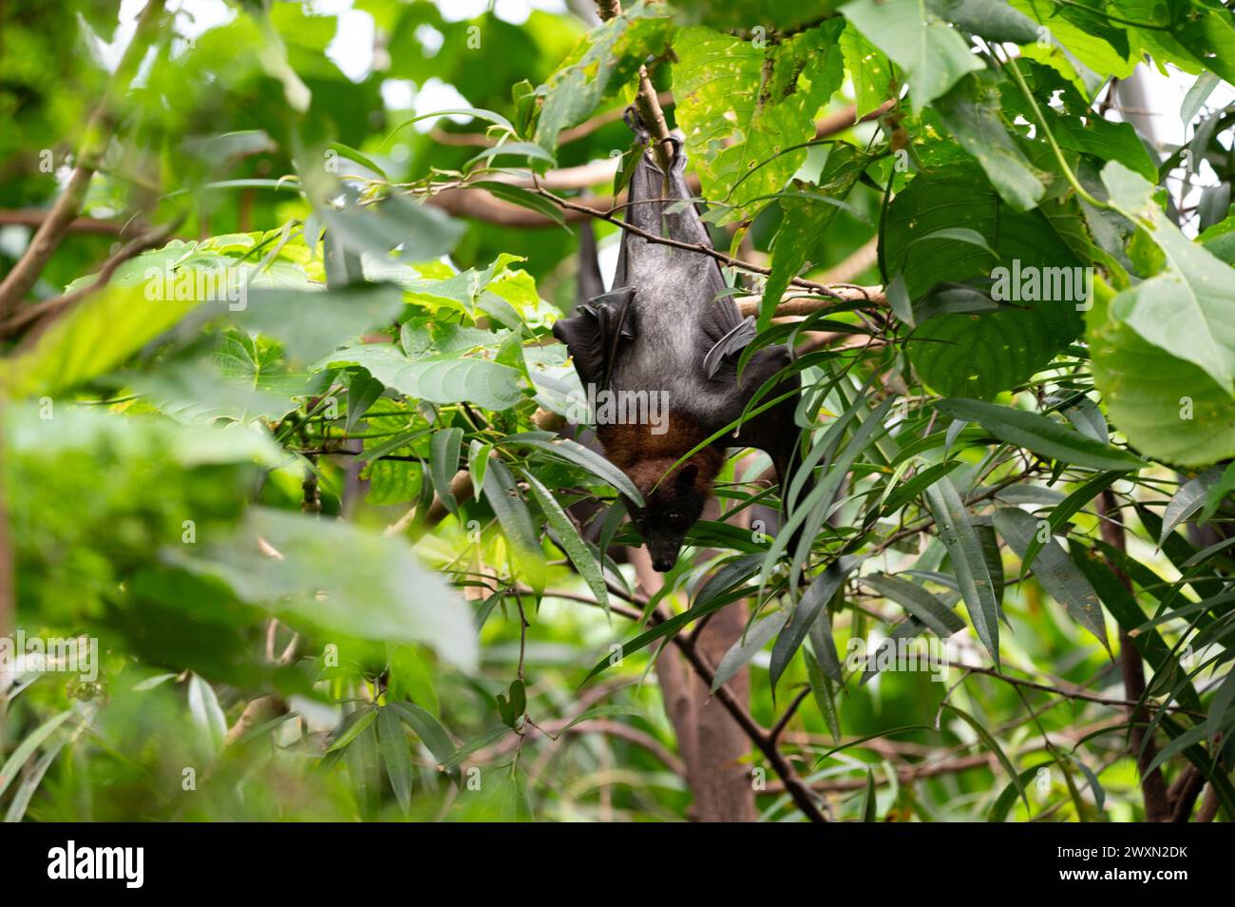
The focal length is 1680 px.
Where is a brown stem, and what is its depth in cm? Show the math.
Position in the image: (1132, 675)
Endpoints: (1106, 492), (1157, 820)
Size in the image = sqrt((1157 - 1106)**2 + (820 - 492)**2) = 332 px
Real size ~ 23.2 cm
Distance from the camera = focal length * real size / size in the image = 1680 * 23.2 / 332 = 117.4 cm
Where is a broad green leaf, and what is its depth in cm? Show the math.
Position in the image: (752, 118)
Endpoints: (705, 197), (826, 21)
Size in the image = sqrt((826 - 705)**2 + (197 - 21)**2) = 214 px
Real size ~ 11.9 cm
Distance from the camera = focal length * real size / size in the image = 1680 * 11.9 / 214 = 93.4 cm
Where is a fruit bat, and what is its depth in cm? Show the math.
Position in the image: (675, 361)
Endpoints: (635, 120), (675, 561)
Size in the image = sqrt((675 - 635)**2 + (561 - 120)**2) = 443 px
Real size ~ 31.6 cm
Distance from the camera = focal length * real size / size in the image = 1680 * 31.6 / 443 = 119.8 cm
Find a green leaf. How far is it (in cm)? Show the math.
Position in the image: (338, 582)
Endpoints: (165, 550), (474, 629)
Size in the image = sqrt((474 - 165)**2 + (629 - 550)**2) = 319 px
Real size ~ 10.6 cm
Distance from the camera = focal length * real size / size in the image = 1680 * 10.6 / 319 = 55.8 cm
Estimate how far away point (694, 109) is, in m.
0.95
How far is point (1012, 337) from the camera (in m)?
0.87
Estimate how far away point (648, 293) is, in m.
1.21
